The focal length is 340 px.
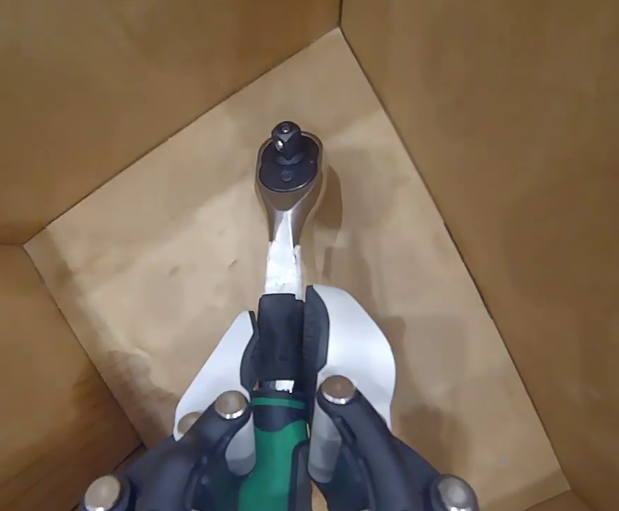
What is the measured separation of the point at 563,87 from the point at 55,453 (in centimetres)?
23.0

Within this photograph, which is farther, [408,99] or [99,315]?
[99,315]

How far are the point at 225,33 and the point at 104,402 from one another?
0.199 metres

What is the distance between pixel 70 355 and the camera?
183mm

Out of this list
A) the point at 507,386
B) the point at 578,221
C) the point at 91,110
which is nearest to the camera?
the point at 578,221

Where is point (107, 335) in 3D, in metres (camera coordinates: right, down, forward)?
(-0.120, 0.048, 0.194)

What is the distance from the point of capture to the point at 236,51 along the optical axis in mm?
154

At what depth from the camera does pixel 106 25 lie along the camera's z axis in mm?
106

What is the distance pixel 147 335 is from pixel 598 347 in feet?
0.688

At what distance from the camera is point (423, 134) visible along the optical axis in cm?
15.6

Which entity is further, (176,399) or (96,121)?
(176,399)

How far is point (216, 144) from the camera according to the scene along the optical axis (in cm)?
19.0

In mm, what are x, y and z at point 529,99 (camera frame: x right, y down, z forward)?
(56, -40, 90)

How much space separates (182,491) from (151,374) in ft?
0.493

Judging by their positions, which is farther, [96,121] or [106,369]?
[106,369]

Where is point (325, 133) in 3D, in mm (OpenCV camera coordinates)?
(8, -63, 186)

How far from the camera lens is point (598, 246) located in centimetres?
9.2

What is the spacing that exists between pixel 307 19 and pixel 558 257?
14.4cm

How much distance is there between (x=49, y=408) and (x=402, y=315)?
0.612ft

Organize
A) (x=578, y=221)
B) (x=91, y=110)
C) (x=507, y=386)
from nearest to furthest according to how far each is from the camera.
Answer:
(x=578, y=221) → (x=91, y=110) → (x=507, y=386)

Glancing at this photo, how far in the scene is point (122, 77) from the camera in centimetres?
12.9

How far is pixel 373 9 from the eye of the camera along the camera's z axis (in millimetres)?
139

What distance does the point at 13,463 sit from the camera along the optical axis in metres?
0.125
